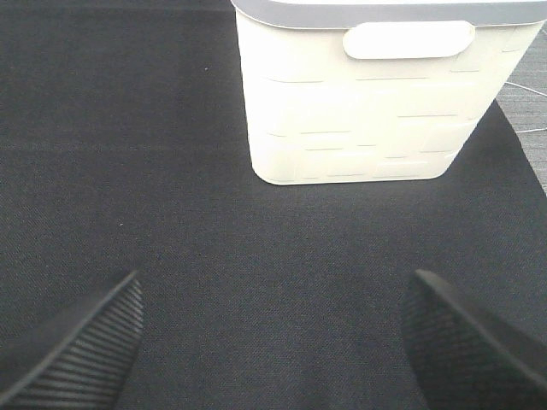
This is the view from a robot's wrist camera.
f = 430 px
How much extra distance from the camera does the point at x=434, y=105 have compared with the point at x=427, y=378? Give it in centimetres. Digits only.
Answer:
24.6
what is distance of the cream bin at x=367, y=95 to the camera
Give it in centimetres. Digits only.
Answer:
33.1
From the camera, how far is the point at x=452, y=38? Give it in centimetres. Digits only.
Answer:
28.8
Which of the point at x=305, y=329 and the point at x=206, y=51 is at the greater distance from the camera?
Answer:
point at x=206, y=51
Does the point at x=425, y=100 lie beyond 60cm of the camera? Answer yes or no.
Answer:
No
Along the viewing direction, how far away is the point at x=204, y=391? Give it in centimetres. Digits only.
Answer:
31.0
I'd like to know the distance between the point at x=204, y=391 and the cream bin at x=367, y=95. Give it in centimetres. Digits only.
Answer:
25.1
